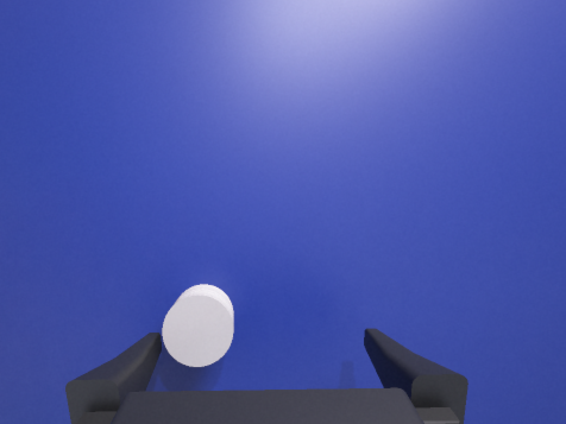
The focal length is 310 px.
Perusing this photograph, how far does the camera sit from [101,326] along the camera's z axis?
150 millimetres

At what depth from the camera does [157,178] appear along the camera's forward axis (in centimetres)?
15.7

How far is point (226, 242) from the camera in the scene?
0.16m

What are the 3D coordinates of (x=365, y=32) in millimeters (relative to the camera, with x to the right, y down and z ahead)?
(46, -102, 179)

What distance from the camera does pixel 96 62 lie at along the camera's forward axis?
15.4cm

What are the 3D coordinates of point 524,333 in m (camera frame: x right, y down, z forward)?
(0.132, 0.067, 0.187)

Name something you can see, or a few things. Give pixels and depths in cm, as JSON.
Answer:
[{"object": "cylinder", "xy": [199, 326], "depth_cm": 13.5}]

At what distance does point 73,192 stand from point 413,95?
19.4 cm

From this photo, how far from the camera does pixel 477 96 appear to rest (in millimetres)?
189

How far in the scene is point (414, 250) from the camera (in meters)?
0.18

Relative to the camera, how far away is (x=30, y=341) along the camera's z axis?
0.473 ft

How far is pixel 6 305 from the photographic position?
143 mm

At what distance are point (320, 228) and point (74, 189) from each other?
5.22 inches

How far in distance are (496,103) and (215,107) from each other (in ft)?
0.53
